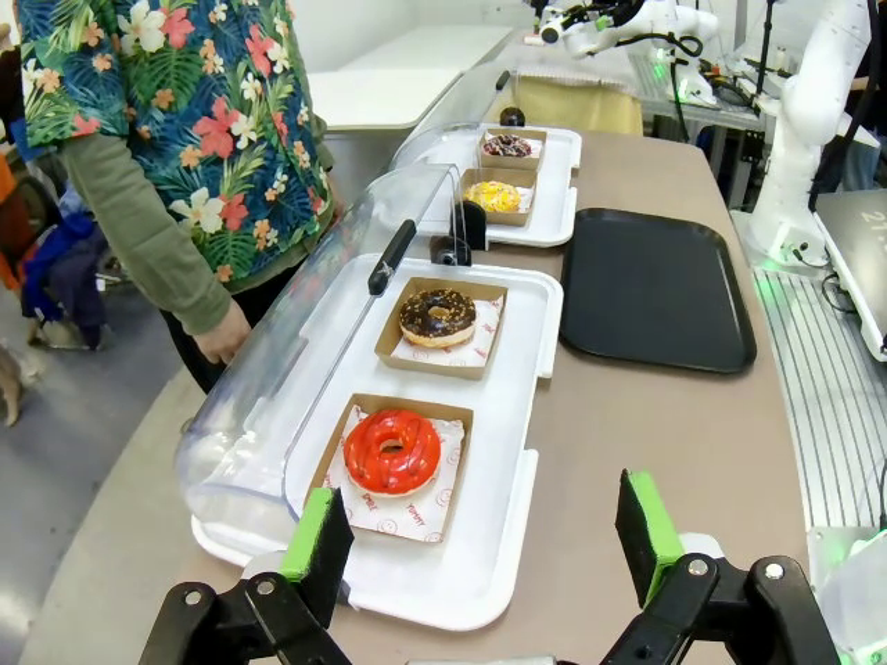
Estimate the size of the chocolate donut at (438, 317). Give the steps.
Actual span ≈ 9.3 cm
Edges: (399, 323), (476, 314)
Apparent span = √((476 − 399)² + (323 − 314)²) = 78 px
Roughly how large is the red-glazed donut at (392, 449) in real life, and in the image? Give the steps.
Actual span ≈ 9.1 cm
Edges: (344, 453), (440, 453)
Apparent span = 440 − 344 = 96 px
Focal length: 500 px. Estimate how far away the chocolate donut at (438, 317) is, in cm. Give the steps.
Distance from the camera = focal length × actual span / apparent span = 500 × 9.3 / 78 = 59.6 cm
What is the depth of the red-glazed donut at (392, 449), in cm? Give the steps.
Distance from the camera = focal length × actual span / apparent span = 500 × 9.1 / 96 = 47.4 cm
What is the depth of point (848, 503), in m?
0.523
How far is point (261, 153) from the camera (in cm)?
67.5
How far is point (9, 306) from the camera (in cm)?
228.5
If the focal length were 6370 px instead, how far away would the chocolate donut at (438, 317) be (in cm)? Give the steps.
Distance from the camera = focal length × actual span / apparent span = 6370 × 9.3 / 78 = 759.5 cm
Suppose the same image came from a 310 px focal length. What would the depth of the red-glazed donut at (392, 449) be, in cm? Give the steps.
Distance from the camera = focal length × actual span / apparent span = 310 × 9.1 / 96 = 29.4 cm
